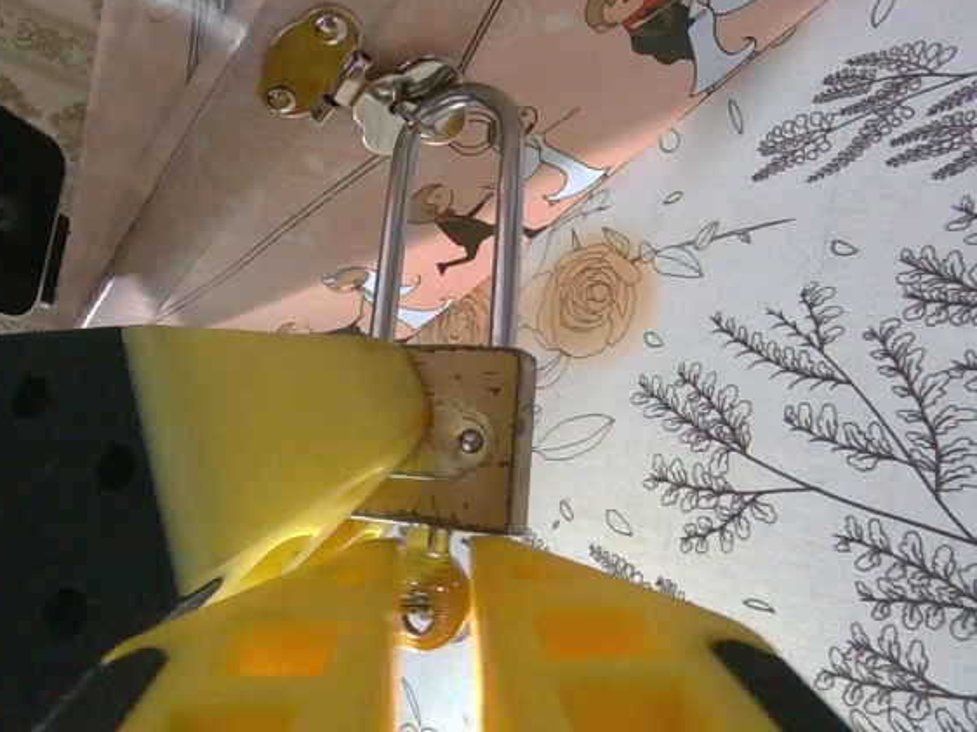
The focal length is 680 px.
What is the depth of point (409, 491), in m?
0.10
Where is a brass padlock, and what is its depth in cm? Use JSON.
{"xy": [465, 437], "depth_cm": 9.7}
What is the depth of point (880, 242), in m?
0.11
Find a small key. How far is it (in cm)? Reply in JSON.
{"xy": [430, 602], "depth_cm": 9.5}
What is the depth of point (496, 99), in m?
0.11
